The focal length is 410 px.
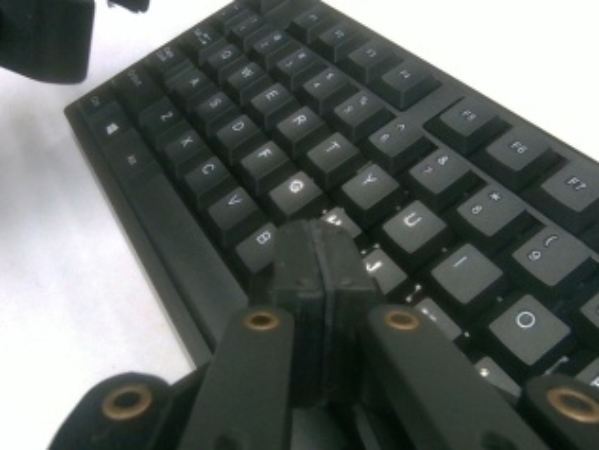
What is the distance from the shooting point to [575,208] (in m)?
0.115

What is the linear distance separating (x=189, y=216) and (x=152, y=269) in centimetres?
2.2

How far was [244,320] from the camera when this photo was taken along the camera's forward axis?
0.222 feet

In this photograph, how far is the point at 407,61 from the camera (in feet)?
0.510

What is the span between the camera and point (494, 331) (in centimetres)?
10.2

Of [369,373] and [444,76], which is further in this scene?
[444,76]

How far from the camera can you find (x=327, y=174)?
0.136 meters

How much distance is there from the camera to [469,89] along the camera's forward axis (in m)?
0.147

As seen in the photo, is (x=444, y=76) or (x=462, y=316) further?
(x=444, y=76)

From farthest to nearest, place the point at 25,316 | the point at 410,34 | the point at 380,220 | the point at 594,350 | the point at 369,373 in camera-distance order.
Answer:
the point at 410,34 → the point at 25,316 → the point at 380,220 → the point at 594,350 → the point at 369,373

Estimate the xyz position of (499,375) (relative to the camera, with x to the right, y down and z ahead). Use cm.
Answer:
(4.6, 3.5, 9.8)

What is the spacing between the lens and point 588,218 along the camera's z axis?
0.115 m

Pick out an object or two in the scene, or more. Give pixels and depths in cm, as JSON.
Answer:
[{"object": "black keyboard", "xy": [437, 131], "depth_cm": 14.0}]

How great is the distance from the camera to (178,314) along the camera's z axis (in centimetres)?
12.5

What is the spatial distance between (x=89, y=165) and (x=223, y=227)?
95 millimetres

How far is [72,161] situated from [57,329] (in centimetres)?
8.4

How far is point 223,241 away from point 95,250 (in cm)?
6.5

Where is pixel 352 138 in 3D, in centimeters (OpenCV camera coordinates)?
(1.8, -3.0, 14.5)
